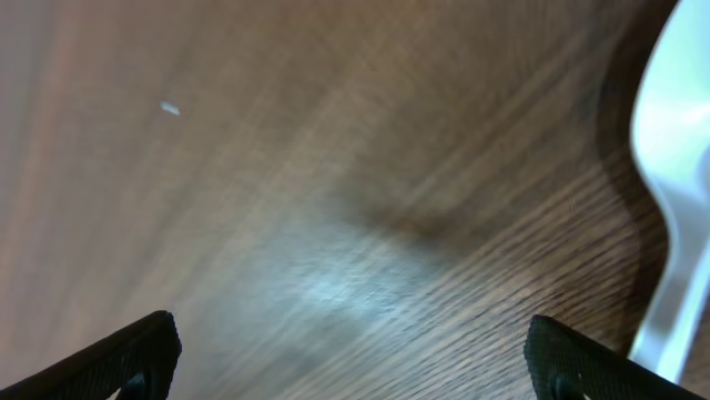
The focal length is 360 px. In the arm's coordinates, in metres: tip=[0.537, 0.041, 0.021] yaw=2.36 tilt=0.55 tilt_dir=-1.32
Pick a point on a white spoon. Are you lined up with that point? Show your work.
White spoon: pixel (671, 110)
Spot straight below the gripper: (397, 286)
Offset right in the picture ≈ 0.066 m
Offset up in the picture ≈ 0.056 m
Picture right, in the arm's axes = (cos(yaw), sin(yaw)) = (cos(2.36), sin(2.36)) = (-0.710, 0.704)
Picture up, in the arm's axes = (-sin(yaw), cos(yaw)) = (-0.704, -0.710)
Move = offset right × picture right + offset up × picture up = 0.066 × (-0.710, 0.704) + 0.056 × (-0.704, -0.710) = (-0.086, 0.007) m
Goal = tip + move = (0.537, 0.041) + (-0.086, 0.007) = (0.451, 0.048) m
Length of the move = √((-0.086)² + 0.007²) = 0.086 m
Lined up (within 0.02 m)? 0.086 ≥ 0.02, so no
